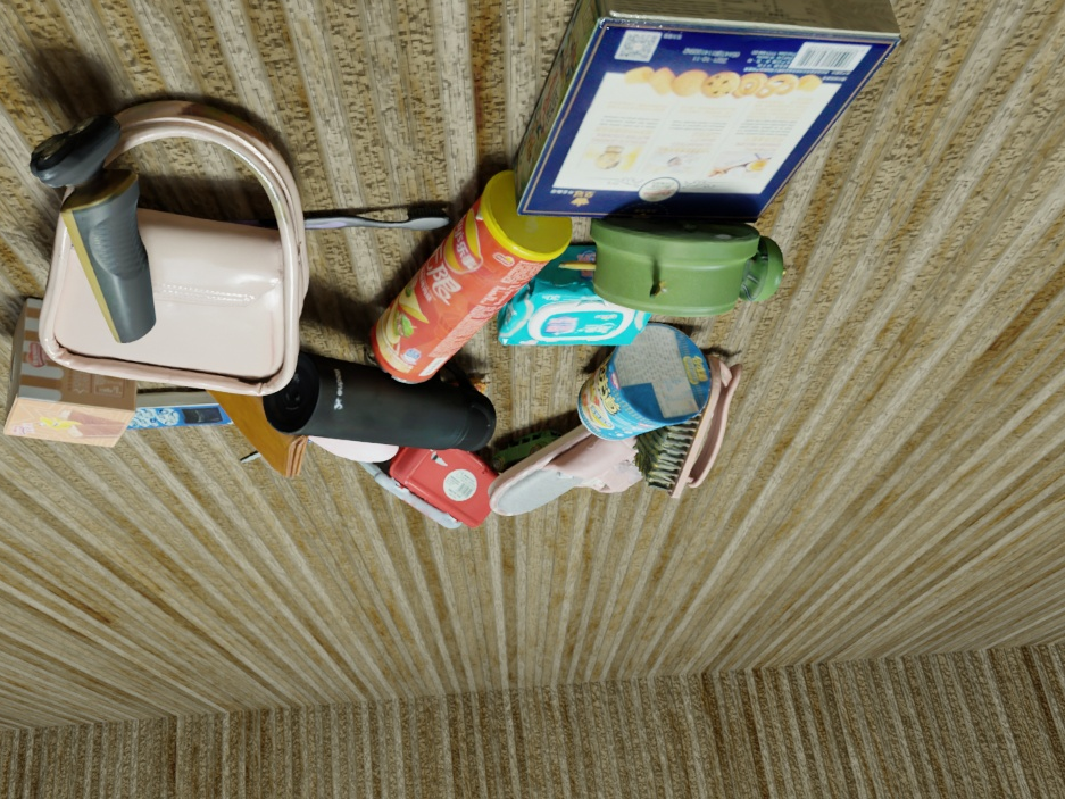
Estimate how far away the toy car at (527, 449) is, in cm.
118.3
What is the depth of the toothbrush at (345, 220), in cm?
77.2
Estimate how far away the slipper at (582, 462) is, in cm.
113.2
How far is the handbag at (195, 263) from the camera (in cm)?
73.5
